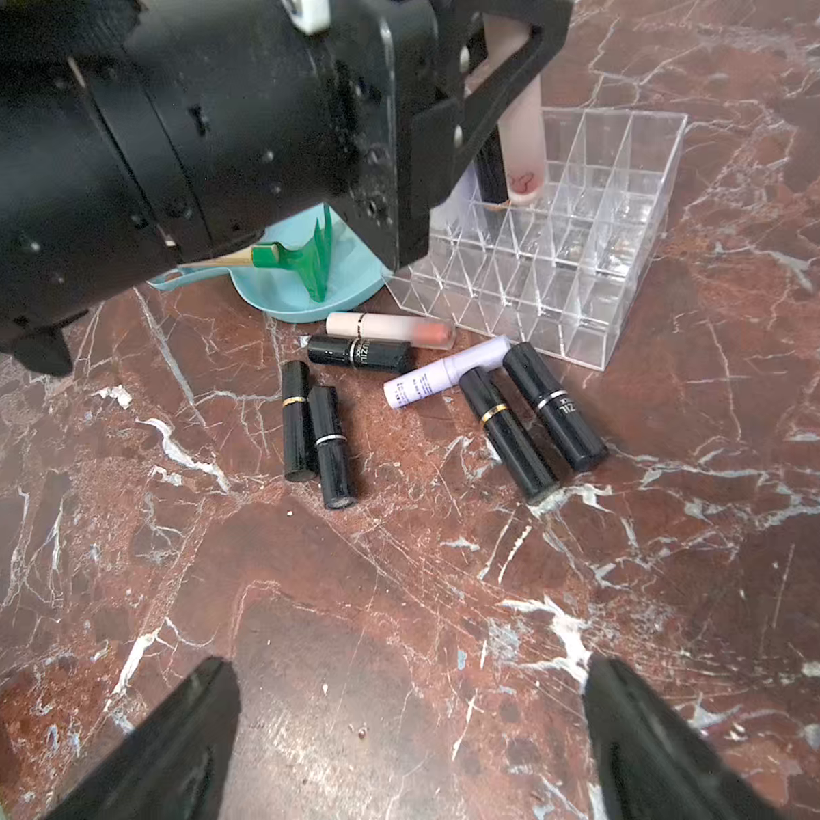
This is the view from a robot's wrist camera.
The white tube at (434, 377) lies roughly 0.202 m from the fingertips.
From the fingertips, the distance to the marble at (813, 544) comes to 0.207 m.
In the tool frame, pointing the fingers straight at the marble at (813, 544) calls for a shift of 0.176 m right and 0.050 m down.
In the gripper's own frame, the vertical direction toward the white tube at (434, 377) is down.
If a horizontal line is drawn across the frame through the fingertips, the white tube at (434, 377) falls above it.
